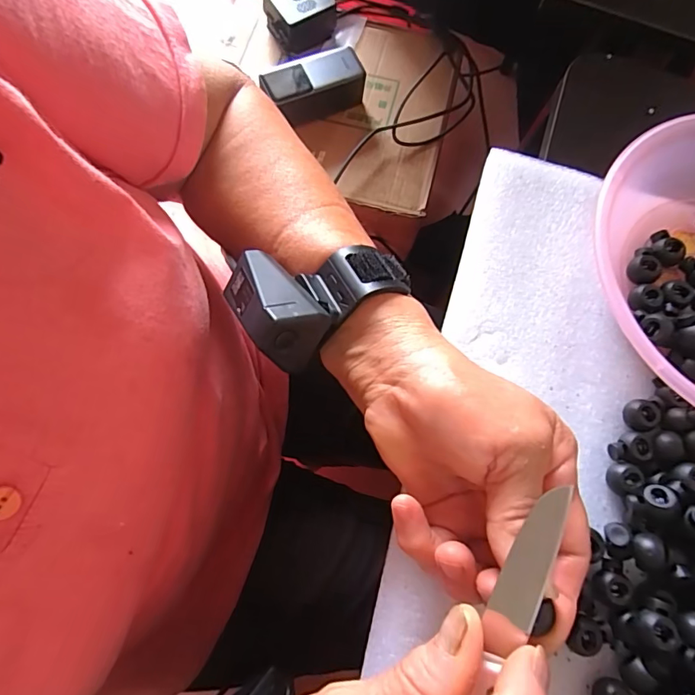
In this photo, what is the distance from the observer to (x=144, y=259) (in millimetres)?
207

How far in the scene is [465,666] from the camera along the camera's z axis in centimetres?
16.9

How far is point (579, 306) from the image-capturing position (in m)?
0.28

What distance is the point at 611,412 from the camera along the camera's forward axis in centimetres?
26.7

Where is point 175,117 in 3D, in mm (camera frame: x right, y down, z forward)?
(-87, -116, 237)

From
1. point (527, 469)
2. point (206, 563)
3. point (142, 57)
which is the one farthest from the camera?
point (206, 563)

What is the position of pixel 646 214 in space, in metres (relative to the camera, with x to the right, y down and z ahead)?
(0.191, -0.085, 0.299)

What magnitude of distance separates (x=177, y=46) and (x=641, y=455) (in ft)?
1.06

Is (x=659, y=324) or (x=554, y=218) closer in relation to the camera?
(x=659, y=324)

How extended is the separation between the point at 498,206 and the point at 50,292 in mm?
251

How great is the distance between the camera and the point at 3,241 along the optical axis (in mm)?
163

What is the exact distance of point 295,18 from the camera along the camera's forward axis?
0.63 meters

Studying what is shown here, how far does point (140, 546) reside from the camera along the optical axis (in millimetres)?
223

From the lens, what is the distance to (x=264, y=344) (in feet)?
0.68

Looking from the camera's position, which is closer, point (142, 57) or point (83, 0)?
point (83, 0)

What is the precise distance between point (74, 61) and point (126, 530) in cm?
20.1

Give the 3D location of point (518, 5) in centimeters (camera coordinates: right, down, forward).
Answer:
(25.4, -50.8, 69.5)

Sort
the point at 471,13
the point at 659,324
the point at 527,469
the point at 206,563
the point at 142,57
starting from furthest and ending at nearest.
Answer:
the point at 471,13 → the point at 206,563 → the point at 659,324 → the point at 142,57 → the point at 527,469

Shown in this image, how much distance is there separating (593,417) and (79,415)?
26.0cm

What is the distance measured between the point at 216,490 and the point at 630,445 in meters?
0.25

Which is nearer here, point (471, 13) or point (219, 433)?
point (219, 433)

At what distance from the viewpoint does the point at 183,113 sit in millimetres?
239

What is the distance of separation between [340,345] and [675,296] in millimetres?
197
